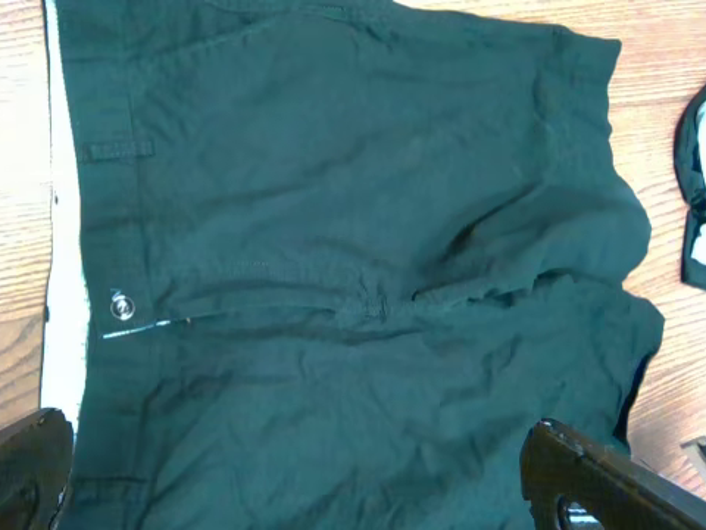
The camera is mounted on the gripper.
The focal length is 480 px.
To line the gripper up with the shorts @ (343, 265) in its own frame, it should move 0.034 m right and 0.094 m down.
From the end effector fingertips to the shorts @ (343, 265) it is 0.288 m.
